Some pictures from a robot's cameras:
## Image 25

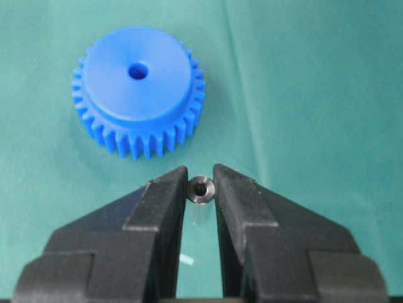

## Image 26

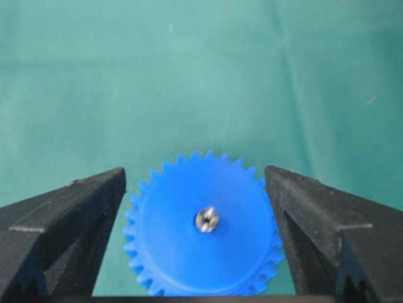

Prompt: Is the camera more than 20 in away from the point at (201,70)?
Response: no

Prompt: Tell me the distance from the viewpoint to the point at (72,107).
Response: roughly 9.8 in

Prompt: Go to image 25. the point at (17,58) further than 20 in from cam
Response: no

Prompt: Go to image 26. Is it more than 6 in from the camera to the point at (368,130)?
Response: yes

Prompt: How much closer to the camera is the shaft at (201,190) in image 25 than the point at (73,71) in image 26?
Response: 4.0 in

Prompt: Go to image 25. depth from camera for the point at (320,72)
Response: roughly 10.8 in

